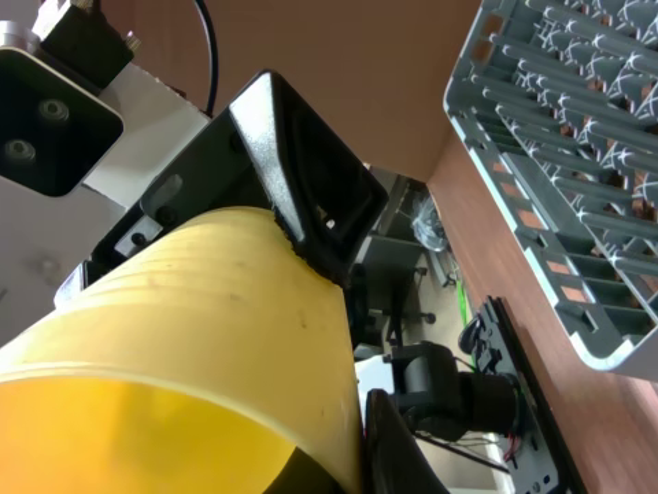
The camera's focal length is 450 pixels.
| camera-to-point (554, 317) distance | 47cm |
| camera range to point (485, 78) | 57cm |
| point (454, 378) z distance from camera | 44cm |
